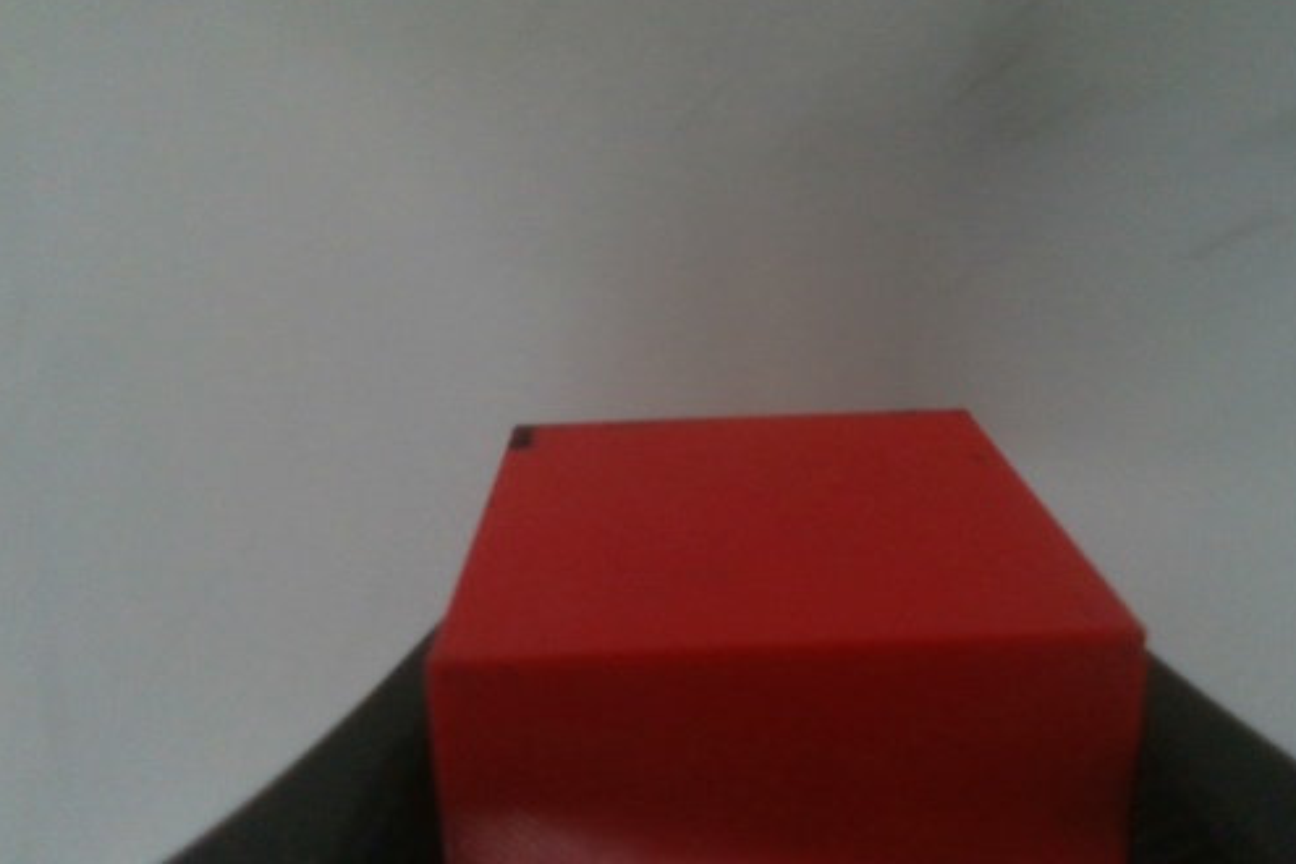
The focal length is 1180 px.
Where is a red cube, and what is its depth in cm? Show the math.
Location: (781, 613)
Edge pixels: (435, 637), (1142, 637)
Size in pixels = 1142 − 435 = 707 px
Actual size ≈ 5.6 cm
Depth = focal length × actual size / size in pixels = 1180 × 5.6 / 707 = 9.3 cm
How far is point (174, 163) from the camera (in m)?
0.15
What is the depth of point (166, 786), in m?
0.18
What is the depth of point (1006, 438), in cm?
17.5
